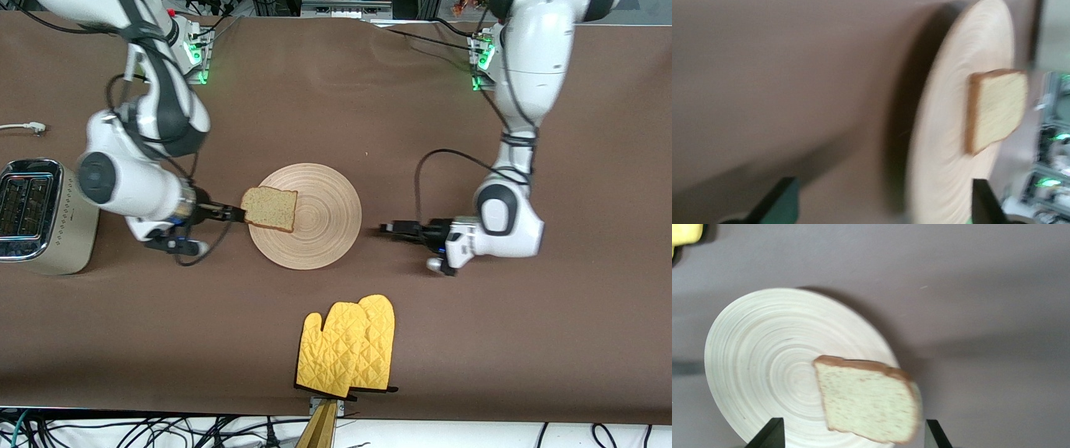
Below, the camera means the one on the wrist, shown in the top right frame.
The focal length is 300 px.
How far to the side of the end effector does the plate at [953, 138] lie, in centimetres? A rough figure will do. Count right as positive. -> 7
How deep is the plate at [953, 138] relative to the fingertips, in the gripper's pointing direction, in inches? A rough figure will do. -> 8
